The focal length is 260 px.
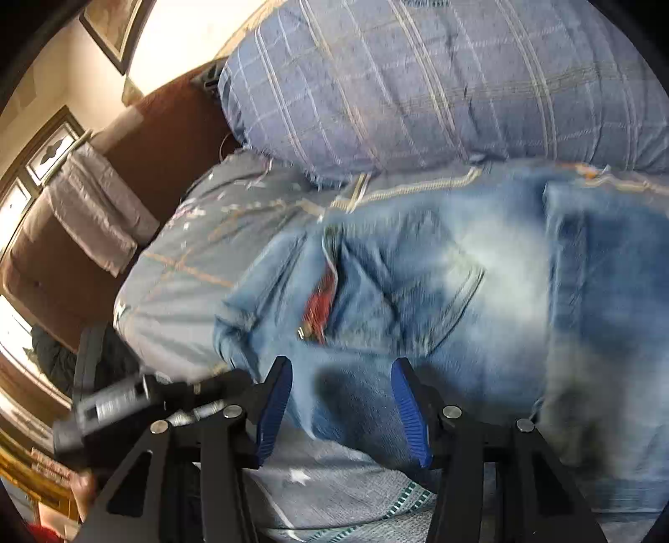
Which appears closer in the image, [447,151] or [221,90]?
[447,151]

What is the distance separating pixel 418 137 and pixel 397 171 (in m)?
0.08

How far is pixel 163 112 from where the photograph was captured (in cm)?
43.7

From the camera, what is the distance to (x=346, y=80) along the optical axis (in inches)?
12.31

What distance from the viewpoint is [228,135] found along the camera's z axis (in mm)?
575

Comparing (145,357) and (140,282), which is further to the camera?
(140,282)

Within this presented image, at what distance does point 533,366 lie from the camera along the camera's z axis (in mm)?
103

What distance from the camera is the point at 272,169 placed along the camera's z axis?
0.49 metres

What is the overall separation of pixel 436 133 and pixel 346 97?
6.33 inches

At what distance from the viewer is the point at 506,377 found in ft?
0.36

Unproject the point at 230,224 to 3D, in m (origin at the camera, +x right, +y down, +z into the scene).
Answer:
(-0.190, -0.117, 0.412)

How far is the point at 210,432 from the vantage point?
6.6 cm

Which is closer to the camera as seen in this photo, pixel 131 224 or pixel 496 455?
pixel 496 455

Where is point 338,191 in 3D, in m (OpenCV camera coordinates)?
(0.000, -0.181, 0.439)

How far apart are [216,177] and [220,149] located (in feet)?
0.52

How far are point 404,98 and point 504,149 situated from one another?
6.31 inches

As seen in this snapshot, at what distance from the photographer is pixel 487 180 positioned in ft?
0.82

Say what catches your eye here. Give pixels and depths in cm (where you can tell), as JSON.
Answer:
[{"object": "jeans", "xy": [439, 284]}, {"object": "brown headboard", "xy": [167, 138], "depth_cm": 46.7}, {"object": "grey towel", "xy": [92, 209]}, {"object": "large blue plaid pillow", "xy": [418, 84], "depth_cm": 26.2}]
